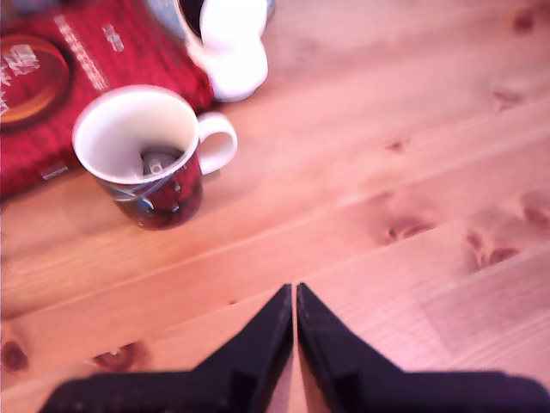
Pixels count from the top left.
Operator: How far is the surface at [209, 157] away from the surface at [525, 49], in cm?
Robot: My estimate is 39 centimeters.
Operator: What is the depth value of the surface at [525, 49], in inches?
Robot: Around 17 inches.
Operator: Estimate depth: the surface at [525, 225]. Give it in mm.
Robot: The surface at [525, 225] sits about 330 millimeters away.
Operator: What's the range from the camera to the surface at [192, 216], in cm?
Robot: The depth is 31 centimeters.
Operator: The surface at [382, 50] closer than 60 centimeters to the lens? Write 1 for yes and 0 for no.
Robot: 1
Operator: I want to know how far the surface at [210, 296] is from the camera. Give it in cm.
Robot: It's 29 centimeters away.
